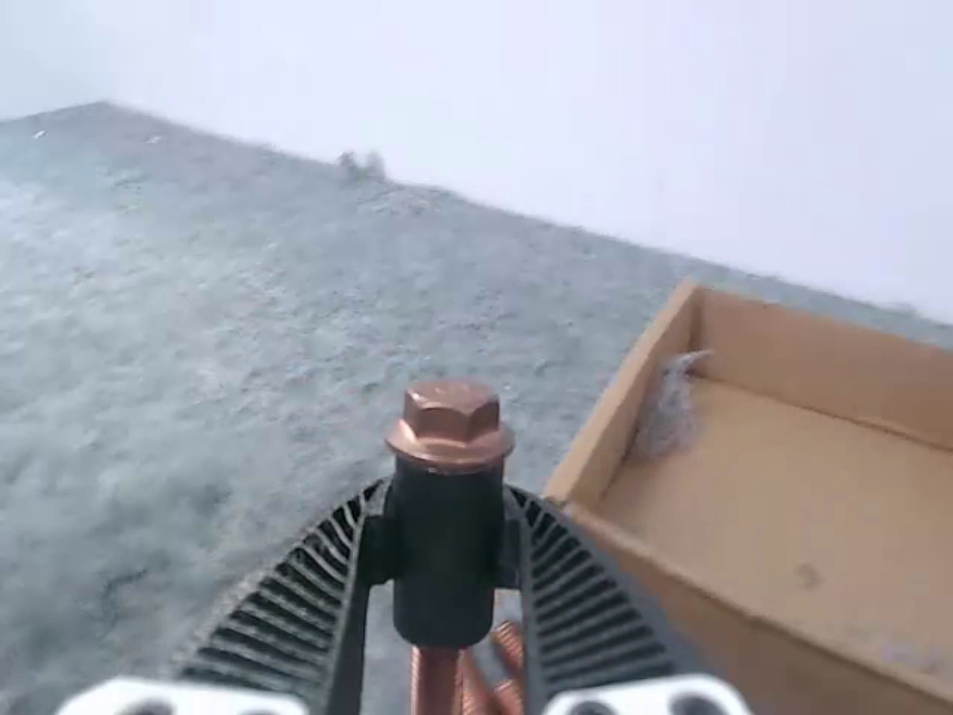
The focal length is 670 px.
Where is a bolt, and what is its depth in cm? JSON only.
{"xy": [451, 420], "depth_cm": 11.0}
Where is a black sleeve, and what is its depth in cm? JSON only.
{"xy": [442, 557], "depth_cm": 11.6}
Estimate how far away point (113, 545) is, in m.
0.235
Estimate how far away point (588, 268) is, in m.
0.445
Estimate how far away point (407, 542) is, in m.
0.117
